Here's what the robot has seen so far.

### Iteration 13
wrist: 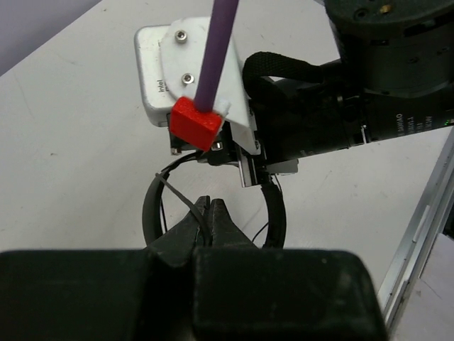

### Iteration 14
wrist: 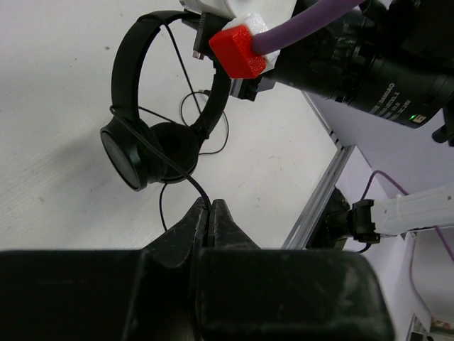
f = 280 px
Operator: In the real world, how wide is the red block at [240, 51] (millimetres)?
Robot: 14
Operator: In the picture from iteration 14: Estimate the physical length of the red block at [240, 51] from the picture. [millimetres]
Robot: 21
